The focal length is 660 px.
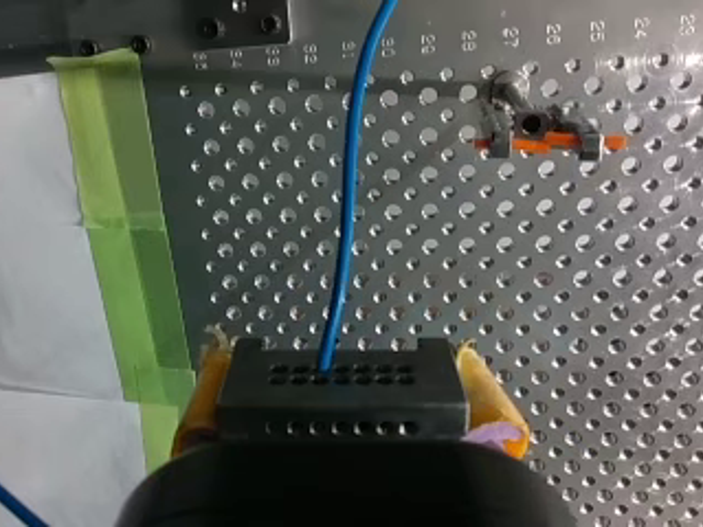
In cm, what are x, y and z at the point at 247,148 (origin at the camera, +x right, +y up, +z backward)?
(-5.8, 6.4, -36.7)

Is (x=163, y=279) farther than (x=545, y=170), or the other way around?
(x=163, y=279)

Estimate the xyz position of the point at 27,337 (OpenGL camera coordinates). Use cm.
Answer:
(-21.2, -4.8, -42.8)

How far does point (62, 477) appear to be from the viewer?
0.467 metres

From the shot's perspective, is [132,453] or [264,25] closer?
[264,25]

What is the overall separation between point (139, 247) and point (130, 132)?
6.7cm

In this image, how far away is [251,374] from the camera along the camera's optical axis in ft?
0.379

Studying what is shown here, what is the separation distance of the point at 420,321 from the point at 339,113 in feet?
0.416

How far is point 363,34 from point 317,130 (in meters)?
0.054

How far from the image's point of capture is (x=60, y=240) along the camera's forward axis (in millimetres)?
400

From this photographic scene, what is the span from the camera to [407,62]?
33.9 cm

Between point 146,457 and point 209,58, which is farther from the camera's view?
point 146,457

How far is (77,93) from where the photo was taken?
36.8 cm

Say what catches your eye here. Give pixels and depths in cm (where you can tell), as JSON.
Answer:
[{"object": "blue cable", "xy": [352, 198]}, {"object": "black connector", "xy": [341, 387], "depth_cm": 11.1}]

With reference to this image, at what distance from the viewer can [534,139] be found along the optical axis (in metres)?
0.190

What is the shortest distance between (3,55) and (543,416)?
1.225 ft

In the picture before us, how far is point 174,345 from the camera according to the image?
1.354ft

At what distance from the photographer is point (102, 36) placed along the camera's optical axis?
35.6 cm
